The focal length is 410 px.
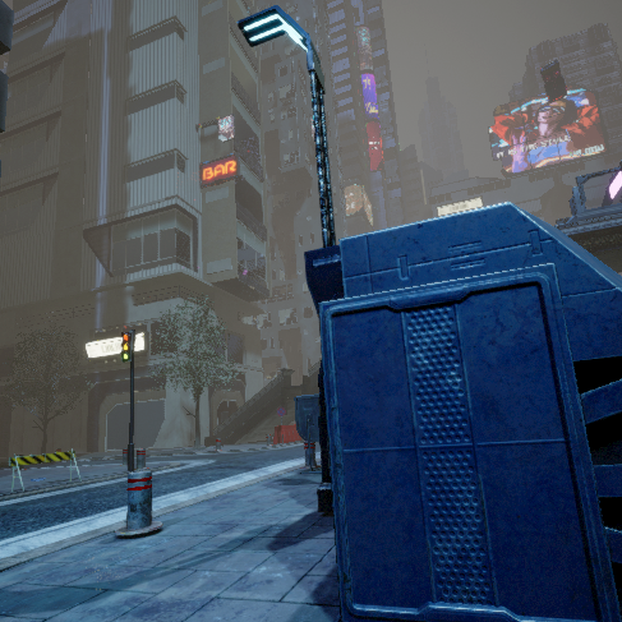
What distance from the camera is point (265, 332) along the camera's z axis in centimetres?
4897

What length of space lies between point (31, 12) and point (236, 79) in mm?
22988

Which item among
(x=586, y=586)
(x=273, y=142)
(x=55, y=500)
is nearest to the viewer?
(x=586, y=586)

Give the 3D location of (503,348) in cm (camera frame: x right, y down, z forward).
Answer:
(92, 18, 191)

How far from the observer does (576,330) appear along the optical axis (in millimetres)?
1827

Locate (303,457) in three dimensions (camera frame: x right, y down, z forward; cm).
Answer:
(-22, 433, 1166)

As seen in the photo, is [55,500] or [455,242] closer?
[455,242]

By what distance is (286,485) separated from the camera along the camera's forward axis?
6524 mm

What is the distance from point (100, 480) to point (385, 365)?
9993 mm

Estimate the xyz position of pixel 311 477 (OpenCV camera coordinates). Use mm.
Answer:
(4, 3109, 7384)

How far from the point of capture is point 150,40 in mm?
36197

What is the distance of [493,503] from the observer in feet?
5.79

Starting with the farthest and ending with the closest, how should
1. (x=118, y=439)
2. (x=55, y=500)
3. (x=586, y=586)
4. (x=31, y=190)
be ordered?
(x=31, y=190) > (x=118, y=439) > (x=55, y=500) > (x=586, y=586)

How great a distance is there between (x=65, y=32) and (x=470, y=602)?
52.0 m

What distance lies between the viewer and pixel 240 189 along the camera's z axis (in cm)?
3511

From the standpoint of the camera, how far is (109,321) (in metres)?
30.8

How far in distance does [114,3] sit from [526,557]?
49416 millimetres

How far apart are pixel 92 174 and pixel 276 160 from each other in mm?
24839

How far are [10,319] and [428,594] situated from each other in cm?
4157

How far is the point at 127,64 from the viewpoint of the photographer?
36123 mm

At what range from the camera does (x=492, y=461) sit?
71.2 inches

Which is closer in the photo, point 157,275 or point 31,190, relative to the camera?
point 157,275

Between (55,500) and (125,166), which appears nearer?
(55,500)
